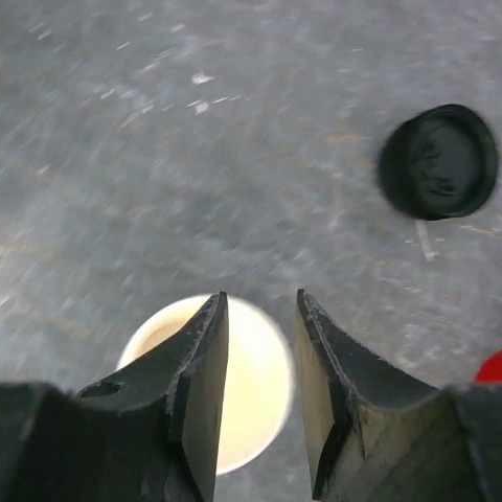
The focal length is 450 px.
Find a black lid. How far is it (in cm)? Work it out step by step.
Position in the image: (439, 159)
Edge pixels: (379, 169), (496, 155)
Apparent span = √((496 − 379)² + (169 − 155)²) = 118 px
True span ≈ 10.2 cm
Depth = focal length × true span ÷ apparent span = 450 × 10.2 ÷ 118 = 38.9 cm
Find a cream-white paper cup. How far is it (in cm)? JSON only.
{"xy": [257, 396], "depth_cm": 23.2}
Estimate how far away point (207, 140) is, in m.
0.361
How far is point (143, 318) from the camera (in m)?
0.327
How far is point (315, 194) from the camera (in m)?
0.385
